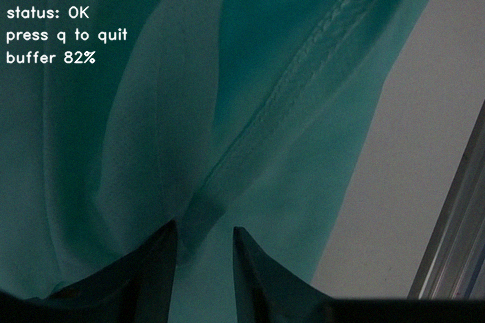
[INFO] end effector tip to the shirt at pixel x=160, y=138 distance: 4.5 cm
